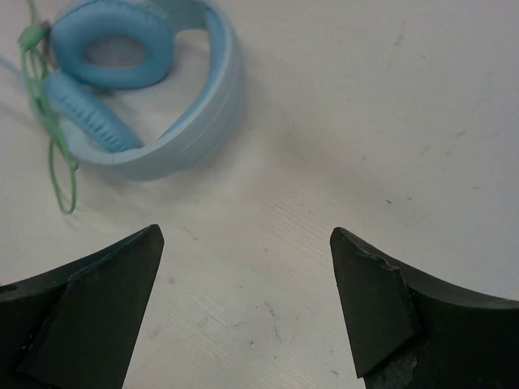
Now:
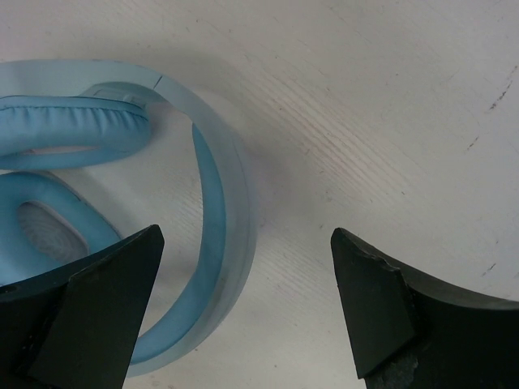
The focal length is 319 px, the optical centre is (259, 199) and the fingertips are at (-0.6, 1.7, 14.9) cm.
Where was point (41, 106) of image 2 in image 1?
[117, 2]
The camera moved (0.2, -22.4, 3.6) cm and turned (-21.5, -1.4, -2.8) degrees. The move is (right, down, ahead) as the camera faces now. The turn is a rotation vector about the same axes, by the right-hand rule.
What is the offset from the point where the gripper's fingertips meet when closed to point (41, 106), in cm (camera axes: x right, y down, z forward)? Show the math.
Match in image 1: (117, 2)
Lens distortion: small
With the camera's turn undone = (117, 2) rotated by (21.5, 1.4, 2.8) degrees = (86, -234)
Shift in y = -234 - 106 = -340 px
Pixels from centre = -234 - 199 = -433 px
Depth = (focal length × move down - pixels from centre × move ahead) / shift = (319 × (-22.4) - (-433) × 3.6) / (-340) = (-7145.6 - (-1558.8)) / (-340) = -5586.8 / (-340) = 16.4 cm
Right of the camera ≈ -11.4 cm
Down from the camera ≈ -4.9 cm
From the fingertips = (right, down, depth) - fingertips = (-11.4, -4.9, 16.4) - (-0.6, 1.7, 14.9) = (-10.8, -6.6, 1.5) cm
Would the fingertips close on that exact spot? no
